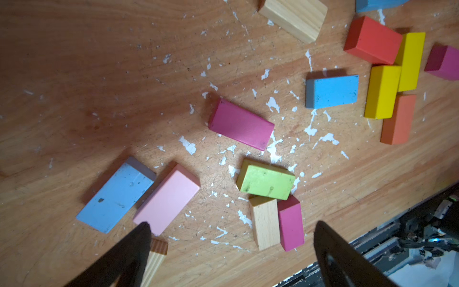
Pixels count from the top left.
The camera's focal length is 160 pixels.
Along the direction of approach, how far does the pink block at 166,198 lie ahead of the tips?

4.6 centimeters

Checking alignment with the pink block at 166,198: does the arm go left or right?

left

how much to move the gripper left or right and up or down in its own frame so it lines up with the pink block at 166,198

6.0 centimeters left and 2.5 centimeters down

